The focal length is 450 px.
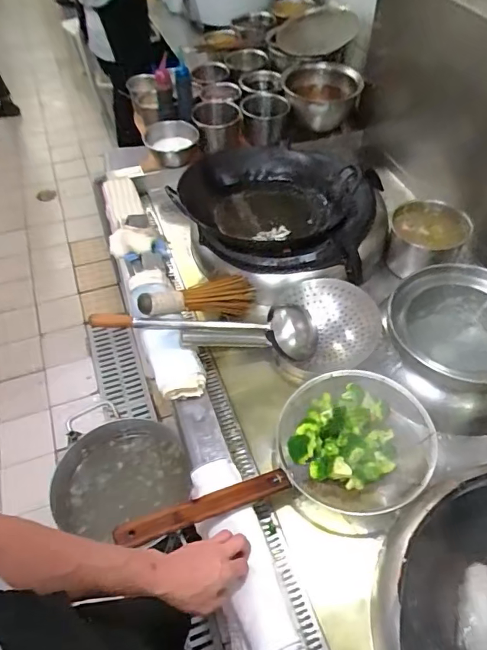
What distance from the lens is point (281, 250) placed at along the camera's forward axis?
1128 millimetres

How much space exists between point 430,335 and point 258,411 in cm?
42.1

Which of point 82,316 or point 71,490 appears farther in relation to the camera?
point 82,316

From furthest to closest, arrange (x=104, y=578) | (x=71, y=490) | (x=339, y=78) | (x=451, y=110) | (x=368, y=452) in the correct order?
1. (x=339, y=78)
2. (x=451, y=110)
3. (x=71, y=490)
4. (x=368, y=452)
5. (x=104, y=578)

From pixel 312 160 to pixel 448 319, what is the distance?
0.620 metres

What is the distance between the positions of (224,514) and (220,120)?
126.6cm

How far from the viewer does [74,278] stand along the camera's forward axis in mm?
2315

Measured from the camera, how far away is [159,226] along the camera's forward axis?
4.736 feet

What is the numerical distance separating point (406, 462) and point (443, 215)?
0.674 metres

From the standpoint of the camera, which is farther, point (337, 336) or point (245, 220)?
point (245, 220)

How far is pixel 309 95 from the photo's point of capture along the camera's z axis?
1578 millimetres

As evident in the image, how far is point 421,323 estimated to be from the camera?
1.013 m

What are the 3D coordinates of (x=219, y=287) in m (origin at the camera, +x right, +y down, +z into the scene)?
(-0.060, -0.090, 1.133)

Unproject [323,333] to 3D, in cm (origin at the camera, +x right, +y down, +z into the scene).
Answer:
(19.1, 2.2, 108.7)

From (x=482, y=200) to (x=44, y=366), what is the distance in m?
1.717

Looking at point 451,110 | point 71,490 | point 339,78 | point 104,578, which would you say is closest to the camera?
point 104,578

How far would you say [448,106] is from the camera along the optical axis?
4.251ft

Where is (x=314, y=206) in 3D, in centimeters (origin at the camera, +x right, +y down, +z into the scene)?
(19.5, -32.1, 127.9)

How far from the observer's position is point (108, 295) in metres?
2.253

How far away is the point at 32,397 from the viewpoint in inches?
71.66

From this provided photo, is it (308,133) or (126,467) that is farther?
(308,133)

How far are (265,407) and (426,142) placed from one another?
957 millimetres

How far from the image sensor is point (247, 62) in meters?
1.704
